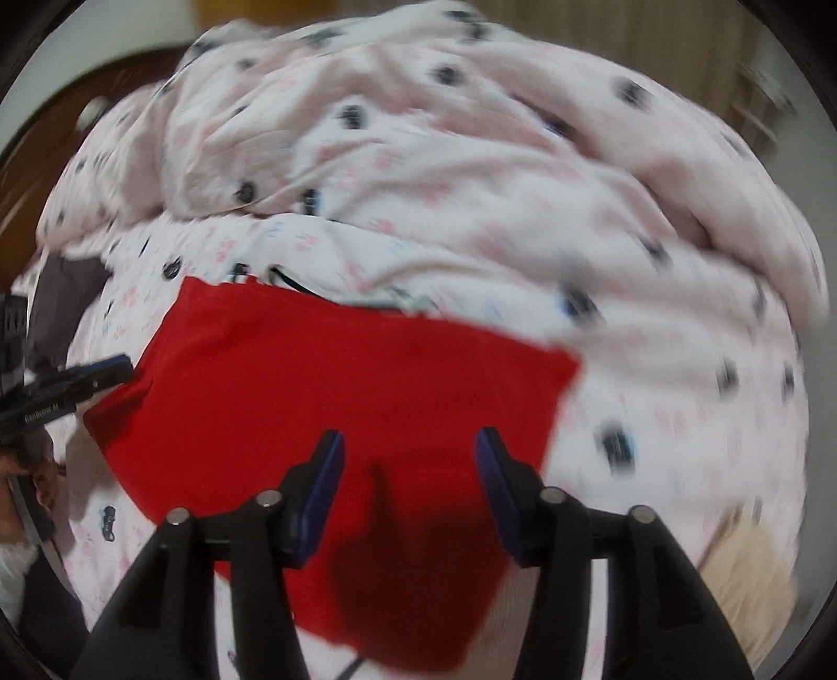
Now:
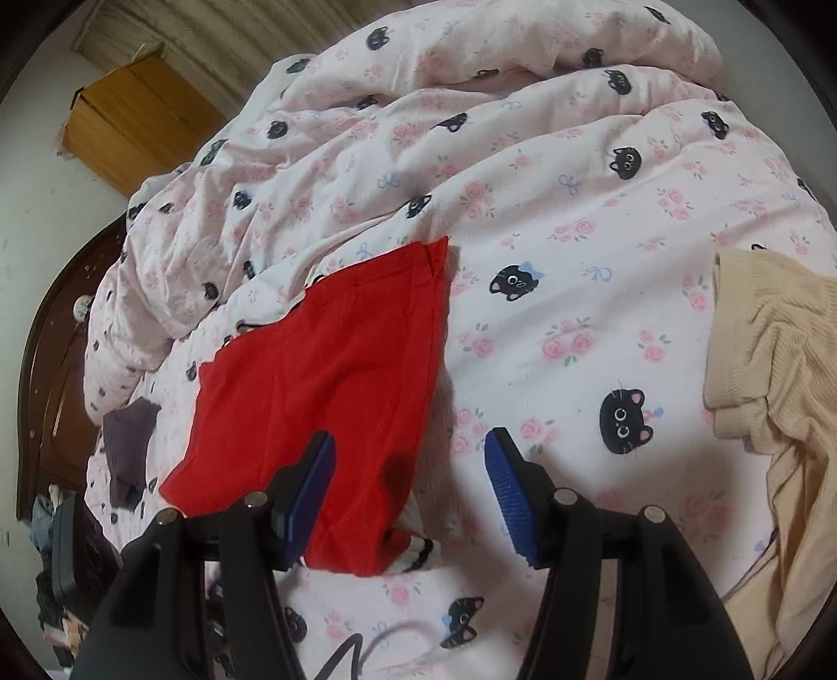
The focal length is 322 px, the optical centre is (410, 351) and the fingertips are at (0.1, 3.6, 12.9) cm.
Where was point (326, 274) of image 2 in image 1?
[438, 304]
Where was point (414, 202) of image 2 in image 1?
[573, 297]
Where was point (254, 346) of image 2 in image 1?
[287, 314]
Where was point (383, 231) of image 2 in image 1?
[526, 303]
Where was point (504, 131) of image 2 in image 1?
[678, 291]
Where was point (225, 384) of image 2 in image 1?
[224, 334]
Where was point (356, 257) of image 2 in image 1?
[482, 310]
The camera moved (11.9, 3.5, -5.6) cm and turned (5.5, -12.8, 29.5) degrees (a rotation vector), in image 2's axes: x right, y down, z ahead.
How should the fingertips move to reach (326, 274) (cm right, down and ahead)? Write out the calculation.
Same point in image 1: (438, 304)
Lens distortion: small
Corrected for the turn = (438, 304) rotated by (-5.5, 12.8, -29.5) degrees = (489, 307)
Shift in x = 489 - 326 = 163 px
Pixels from centre = 489 - 410 = 79 px
Depth = (focal length × move right - pixels from centre × move ahead) / shift = (322 × 11.9 - 79 × (-5.6)) / 163 = (3831.8 - (-442.4)) / 163 = 4274.2 / 163 = 26.2 cm
Right of the camera ≈ -7.2 cm
Down from the camera ≈ -6.5 cm
Offset = (right, down, depth) - fingertips = (-7.2, -6.5, 26.2) - (0.1, 3.6, 12.9) = (-7.3, -10.1, 13.3) cm
Would closing now pinch that exact spot? no
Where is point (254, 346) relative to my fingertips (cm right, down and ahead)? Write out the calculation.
Same point in image 1: (287, 314)
Lens distortion: too large to triangulate
Depth by eye ≈ 30.2 cm
Right of the camera ≈ -15.9 cm
Down from the camera ≈ -0.5 cm
Offset = (right, down, depth) - fingertips = (-15.9, -0.5, 30.2) - (0.1, 3.6, 12.9) = (-16.0, -4.1, 17.3) cm
Would closing now pinch that exact spot? no
